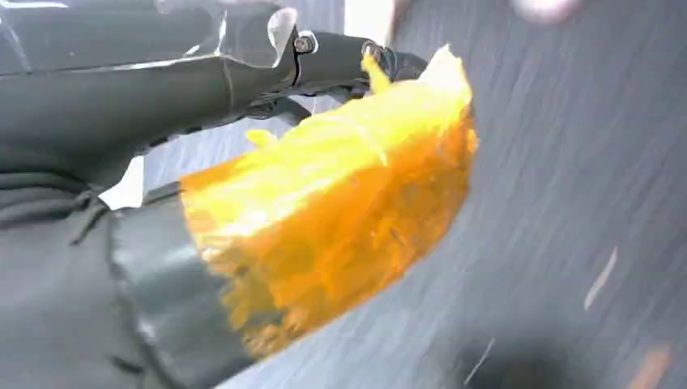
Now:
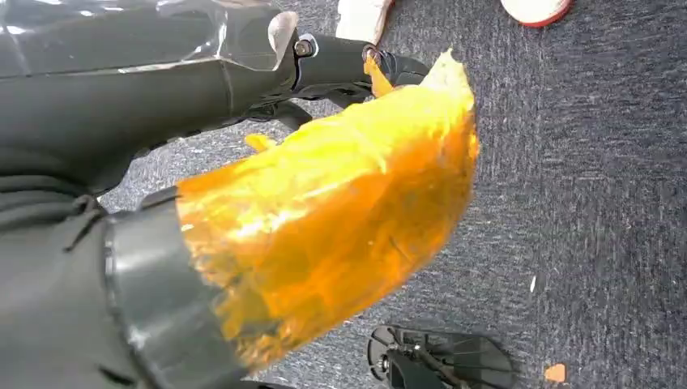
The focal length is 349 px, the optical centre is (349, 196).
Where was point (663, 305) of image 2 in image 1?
out of view
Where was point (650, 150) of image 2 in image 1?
out of view
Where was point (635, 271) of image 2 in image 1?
out of view
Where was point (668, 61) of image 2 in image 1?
out of view
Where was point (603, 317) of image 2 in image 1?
out of view
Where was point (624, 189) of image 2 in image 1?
out of view
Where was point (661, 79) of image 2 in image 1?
out of view
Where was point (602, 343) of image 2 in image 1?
out of view
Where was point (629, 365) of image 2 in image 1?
out of view
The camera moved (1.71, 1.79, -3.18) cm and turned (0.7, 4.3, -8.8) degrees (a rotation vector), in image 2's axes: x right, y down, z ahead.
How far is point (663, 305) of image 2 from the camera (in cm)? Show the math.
Same point in image 1: out of view, so can't triangulate
Depth: about 41.6 cm
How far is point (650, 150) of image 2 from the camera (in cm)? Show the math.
Same point in image 1: out of view, so can't triangulate
Depth: about 44.6 cm
